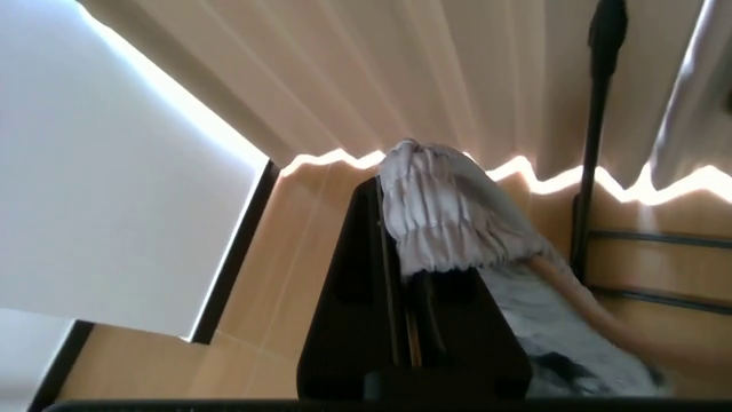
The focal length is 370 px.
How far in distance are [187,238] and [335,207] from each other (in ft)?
1.864

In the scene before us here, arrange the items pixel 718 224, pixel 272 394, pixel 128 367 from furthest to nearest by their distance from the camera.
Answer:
pixel 128 367
pixel 272 394
pixel 718 224

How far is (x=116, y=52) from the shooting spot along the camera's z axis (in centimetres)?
110.8

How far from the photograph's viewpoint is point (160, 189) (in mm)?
1276

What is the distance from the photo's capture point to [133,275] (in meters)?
1.229

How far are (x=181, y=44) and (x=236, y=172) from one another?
559mm

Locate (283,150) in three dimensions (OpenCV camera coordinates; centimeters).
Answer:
(-34.4, -24.4, 164.3)

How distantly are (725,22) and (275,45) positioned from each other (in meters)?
0.912

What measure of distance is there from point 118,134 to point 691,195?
5.451 feet

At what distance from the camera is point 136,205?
1.208 m

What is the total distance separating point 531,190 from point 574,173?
0.450ft

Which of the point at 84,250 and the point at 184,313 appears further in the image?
the point at 184,313

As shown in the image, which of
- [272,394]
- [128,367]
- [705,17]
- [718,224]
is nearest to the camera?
[705,17]

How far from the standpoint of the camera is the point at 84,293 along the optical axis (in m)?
1.123

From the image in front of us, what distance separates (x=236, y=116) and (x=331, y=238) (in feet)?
1.970

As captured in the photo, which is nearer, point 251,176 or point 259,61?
point 259,61

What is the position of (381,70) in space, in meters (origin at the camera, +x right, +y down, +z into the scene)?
(0.052, -0.350, 0.963)

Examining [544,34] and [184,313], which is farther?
[184,313]

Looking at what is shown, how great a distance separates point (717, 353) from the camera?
843 millimetres

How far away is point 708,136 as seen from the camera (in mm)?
841

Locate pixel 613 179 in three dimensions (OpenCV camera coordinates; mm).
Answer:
(742, -78, 1083)

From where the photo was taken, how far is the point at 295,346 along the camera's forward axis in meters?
1.308

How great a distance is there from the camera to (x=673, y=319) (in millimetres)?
902
